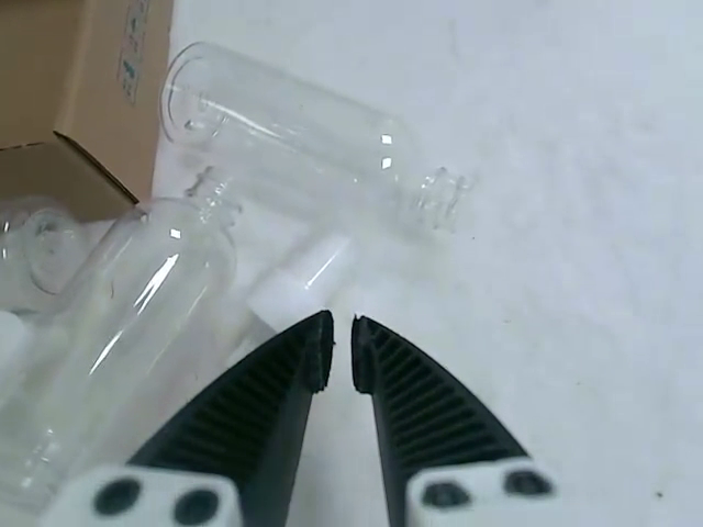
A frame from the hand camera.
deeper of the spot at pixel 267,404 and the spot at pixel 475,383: spot at pixel 475,383
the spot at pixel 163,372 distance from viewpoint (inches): 7.1
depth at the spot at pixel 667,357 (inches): 6.4
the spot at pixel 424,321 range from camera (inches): 6.9
